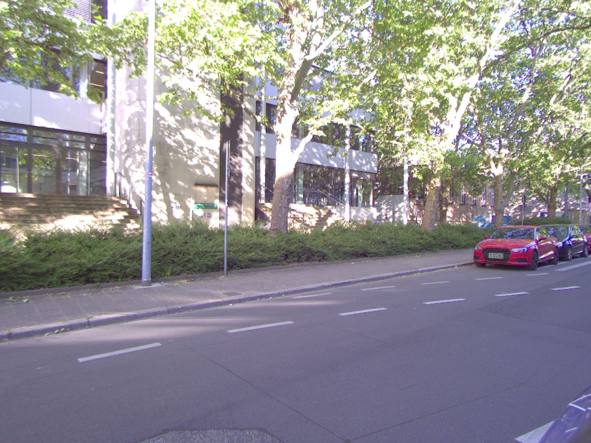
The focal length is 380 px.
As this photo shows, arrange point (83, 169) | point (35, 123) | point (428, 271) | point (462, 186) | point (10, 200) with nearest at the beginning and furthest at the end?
point (428, 271) < point (10, 200) < point (35, 123) < point (83, 169) < point (462, 186)

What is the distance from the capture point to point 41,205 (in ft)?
43.3

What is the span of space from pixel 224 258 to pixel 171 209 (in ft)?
27.2

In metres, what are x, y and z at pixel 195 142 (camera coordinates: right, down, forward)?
(-4.67, -3.54, 17.46)

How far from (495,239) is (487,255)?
0.68m

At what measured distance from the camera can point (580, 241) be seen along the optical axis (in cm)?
1624

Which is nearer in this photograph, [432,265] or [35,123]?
[432,265]

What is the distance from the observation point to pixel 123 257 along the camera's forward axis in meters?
8.17

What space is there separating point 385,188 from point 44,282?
46564mm

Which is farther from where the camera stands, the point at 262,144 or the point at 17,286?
the point at 262,144

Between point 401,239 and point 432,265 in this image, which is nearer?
point 432,265

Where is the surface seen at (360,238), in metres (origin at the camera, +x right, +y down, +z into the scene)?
(2.33, 0.57, 13.67)

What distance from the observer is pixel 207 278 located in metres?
8.85

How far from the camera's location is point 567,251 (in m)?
15.6

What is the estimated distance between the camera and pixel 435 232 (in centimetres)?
1686

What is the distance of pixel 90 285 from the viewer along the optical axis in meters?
7.28

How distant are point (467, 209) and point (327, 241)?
4645 centimetres

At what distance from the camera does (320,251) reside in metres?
11.8

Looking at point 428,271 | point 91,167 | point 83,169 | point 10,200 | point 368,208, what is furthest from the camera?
point 368,208

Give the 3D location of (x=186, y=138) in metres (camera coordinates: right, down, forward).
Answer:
(-5.04, -3.69, 17.14)

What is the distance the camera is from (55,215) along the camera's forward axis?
12943 millimetres

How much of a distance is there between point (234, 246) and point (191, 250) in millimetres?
1239

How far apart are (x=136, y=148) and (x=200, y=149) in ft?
9.38
